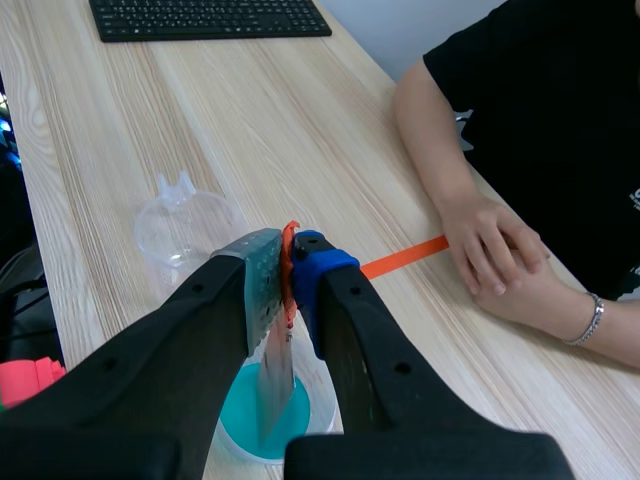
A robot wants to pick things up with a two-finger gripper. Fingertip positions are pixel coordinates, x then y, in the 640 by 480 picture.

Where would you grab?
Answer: [[153, 189], [236, 206]]

